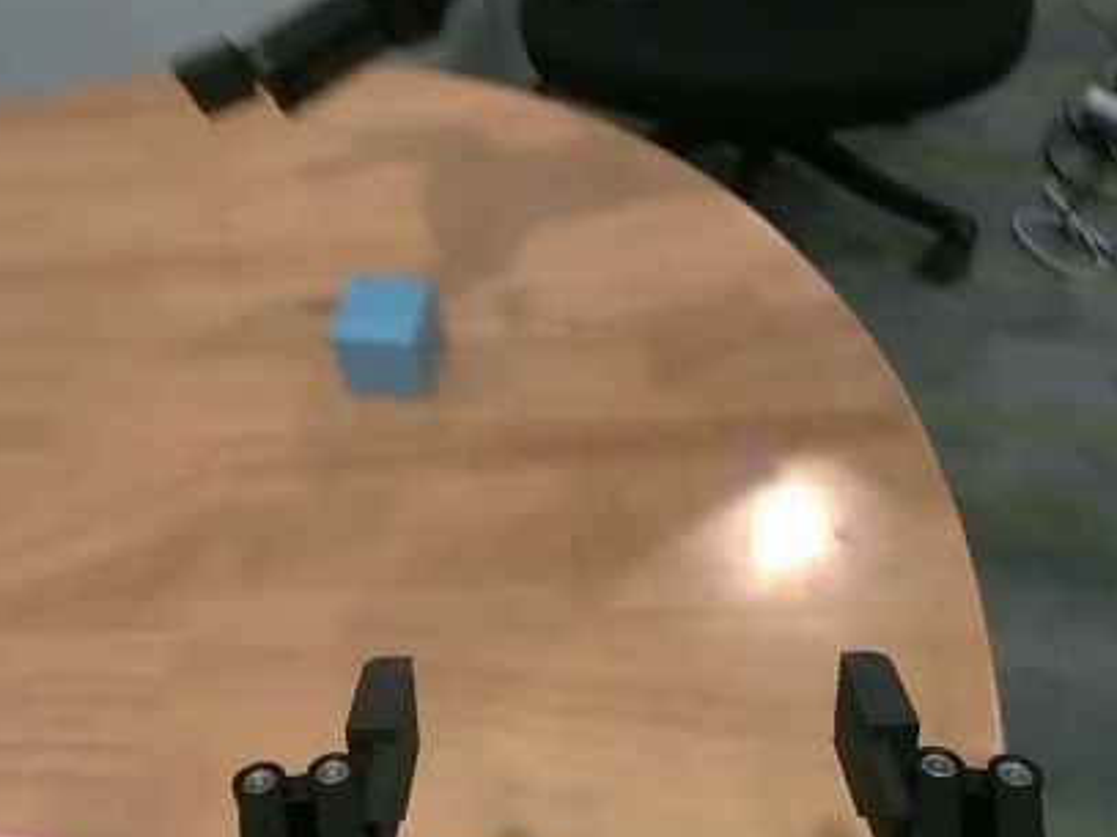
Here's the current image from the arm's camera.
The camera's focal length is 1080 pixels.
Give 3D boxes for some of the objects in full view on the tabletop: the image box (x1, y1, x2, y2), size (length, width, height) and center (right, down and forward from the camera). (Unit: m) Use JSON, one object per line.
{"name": "blue cube", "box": [329, 277, 445, 401], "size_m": [0.031, 0.029, 0.031], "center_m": [-0.058, -0.026, 0.377]}

